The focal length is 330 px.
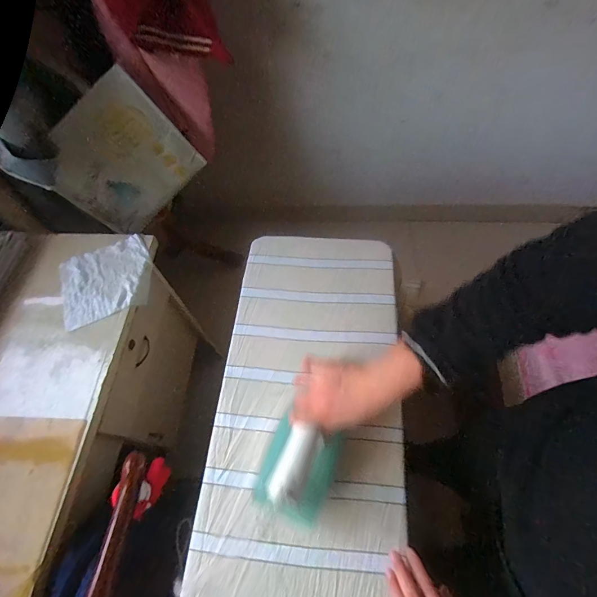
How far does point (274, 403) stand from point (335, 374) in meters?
0.180

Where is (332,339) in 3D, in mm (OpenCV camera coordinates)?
(62, 76, 599)

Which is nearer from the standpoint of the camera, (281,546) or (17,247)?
(281,546)

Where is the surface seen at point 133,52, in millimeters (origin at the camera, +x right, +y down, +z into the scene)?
(-378, -562, 748)

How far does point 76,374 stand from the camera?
57.2cm

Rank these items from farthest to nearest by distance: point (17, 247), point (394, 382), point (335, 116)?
point (335, 116) → point (17, 247) → point (394, 382)

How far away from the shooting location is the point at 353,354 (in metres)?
0.586

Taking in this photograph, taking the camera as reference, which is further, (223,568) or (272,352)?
(272,352)

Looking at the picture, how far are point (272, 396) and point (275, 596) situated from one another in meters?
0.260

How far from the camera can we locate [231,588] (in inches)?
17.33

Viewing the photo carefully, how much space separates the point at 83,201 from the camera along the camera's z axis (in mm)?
830

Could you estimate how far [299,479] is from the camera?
39.2 cm

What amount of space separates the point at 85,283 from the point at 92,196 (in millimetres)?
310

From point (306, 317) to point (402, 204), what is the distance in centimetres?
85.2

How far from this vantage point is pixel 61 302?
63.7 cm

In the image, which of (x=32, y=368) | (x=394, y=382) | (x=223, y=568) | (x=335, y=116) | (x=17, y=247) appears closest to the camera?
(x=394, y=382)

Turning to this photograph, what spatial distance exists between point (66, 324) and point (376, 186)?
1021 mm

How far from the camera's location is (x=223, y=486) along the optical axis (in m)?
0.497

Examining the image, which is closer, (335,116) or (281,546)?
(281,546)

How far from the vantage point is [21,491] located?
48.2 centimetres

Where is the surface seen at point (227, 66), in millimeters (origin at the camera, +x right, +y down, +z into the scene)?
(-168, -552, 780)

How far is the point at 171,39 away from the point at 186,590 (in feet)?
3.292

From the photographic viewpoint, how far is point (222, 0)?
2.073 ft
